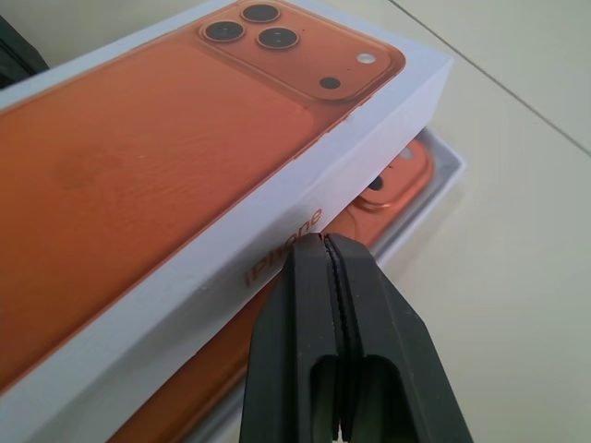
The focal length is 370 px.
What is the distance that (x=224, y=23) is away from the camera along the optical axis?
13.3 cm

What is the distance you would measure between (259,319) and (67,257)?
0.045 metres

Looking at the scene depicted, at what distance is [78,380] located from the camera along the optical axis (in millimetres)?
63

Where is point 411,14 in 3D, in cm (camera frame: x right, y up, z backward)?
(7.6, 13.1, -22.7)

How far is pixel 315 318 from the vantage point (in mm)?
62

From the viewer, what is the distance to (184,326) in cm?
7.7

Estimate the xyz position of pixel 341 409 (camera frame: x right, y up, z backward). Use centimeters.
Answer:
(0.9, -3.2, -6.2)

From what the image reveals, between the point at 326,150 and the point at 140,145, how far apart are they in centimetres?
5.0

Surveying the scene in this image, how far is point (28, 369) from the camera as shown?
65mm

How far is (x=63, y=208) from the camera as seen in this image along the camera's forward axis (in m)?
0.086

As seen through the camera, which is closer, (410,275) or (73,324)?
(73,324)

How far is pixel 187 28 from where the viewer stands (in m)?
0.131

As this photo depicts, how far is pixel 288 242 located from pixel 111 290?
1.66 inches

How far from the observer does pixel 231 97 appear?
0.110 meters

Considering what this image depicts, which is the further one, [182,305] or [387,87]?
[387,87]

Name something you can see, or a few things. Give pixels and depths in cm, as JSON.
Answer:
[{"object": "phone", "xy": [398, 181], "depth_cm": 12.7}, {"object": "box", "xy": [441, 181], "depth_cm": 13.8}]

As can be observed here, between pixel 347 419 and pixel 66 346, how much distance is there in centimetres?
5.3
